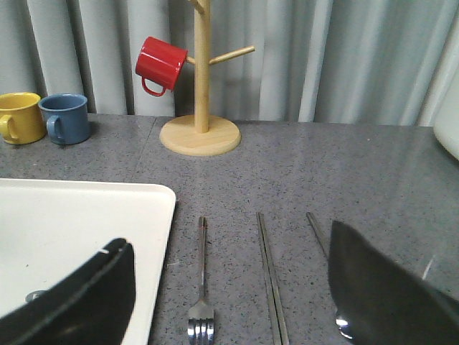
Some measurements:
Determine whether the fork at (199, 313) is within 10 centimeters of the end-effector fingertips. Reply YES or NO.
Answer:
NO
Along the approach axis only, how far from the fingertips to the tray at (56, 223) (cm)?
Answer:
28.9 centimeters
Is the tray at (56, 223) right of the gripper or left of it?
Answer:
left
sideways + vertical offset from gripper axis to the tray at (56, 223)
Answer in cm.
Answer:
21.7 centimeters left and 15.3 centimeters down
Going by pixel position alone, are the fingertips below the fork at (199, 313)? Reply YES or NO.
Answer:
NO
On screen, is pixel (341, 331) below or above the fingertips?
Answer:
below
